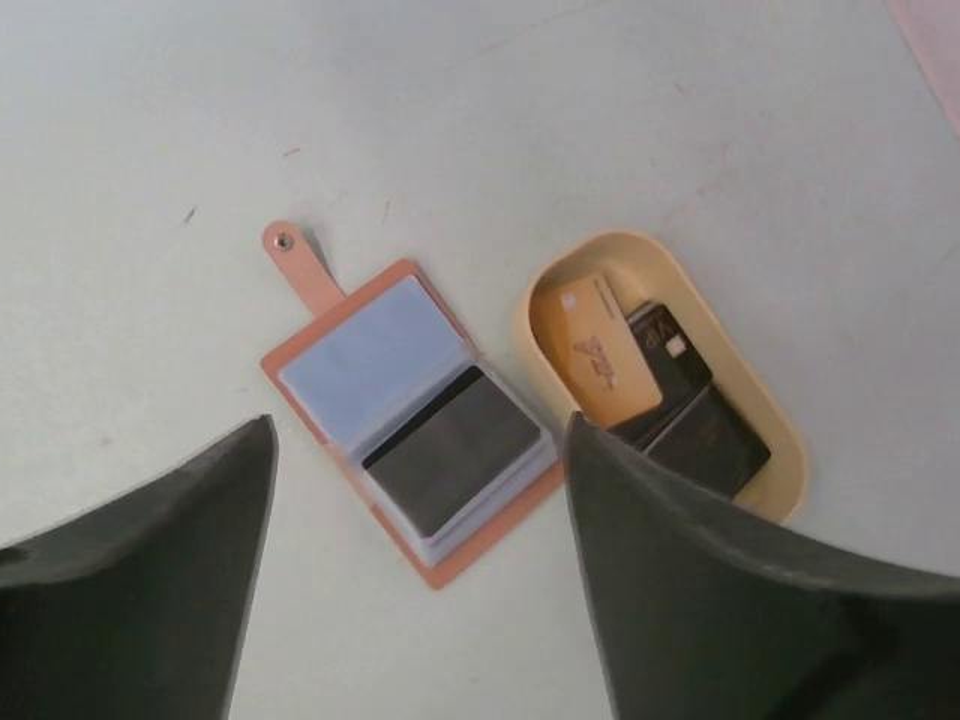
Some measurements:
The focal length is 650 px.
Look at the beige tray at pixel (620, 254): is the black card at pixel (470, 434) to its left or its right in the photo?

left

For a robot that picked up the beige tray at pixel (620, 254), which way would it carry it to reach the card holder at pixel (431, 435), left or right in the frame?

left

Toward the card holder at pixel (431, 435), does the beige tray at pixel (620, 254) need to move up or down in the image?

down

